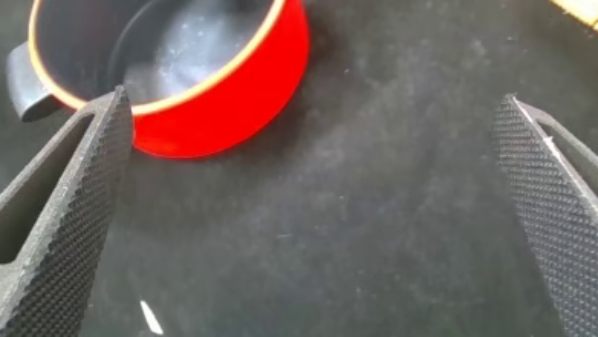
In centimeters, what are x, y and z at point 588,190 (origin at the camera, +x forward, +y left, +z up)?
(10.2, -5.8, -0.4)

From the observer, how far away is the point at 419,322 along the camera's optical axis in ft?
0.752

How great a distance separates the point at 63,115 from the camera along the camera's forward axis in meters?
0.313

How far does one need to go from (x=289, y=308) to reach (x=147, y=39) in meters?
0.191

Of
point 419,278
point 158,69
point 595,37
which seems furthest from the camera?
point 158,69

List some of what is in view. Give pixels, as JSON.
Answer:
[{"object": "pot", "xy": [201, 83]}]

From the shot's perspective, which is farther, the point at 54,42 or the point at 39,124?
the point at 39,124

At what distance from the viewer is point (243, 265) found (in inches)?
9.99

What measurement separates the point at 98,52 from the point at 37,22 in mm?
45

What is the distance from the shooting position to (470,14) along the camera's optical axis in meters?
0.279

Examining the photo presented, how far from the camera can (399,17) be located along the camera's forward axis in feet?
0.943

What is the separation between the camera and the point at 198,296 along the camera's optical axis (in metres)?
0.253

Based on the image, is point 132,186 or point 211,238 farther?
point 132,186

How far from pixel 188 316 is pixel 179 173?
7.7 cm

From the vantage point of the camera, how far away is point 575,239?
103mm

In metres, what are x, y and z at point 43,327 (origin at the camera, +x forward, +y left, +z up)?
(0.085, 0.044, -0.027)

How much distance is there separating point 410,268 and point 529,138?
0.130 meters

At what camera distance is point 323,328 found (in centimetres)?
23.6
